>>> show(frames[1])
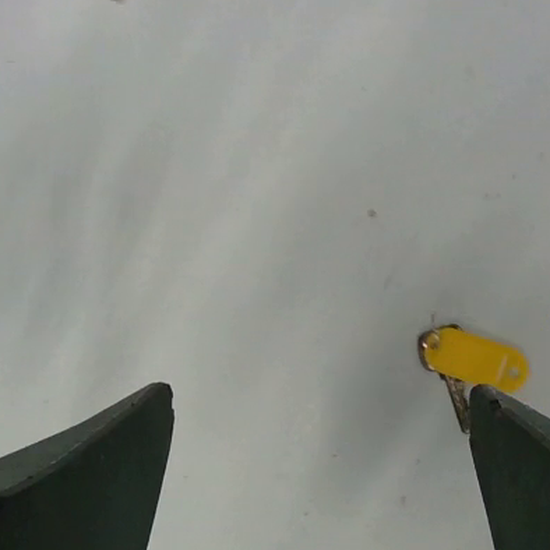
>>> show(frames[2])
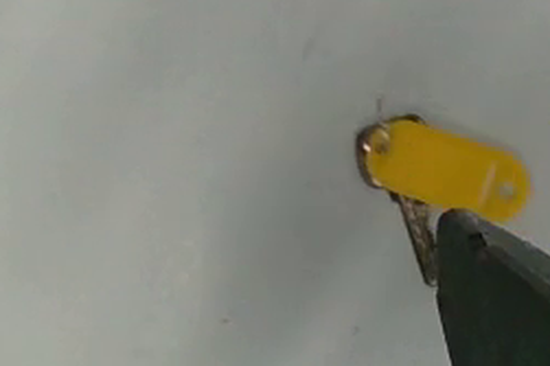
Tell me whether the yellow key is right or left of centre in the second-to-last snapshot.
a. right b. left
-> a. right
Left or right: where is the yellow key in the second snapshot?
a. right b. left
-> a. right
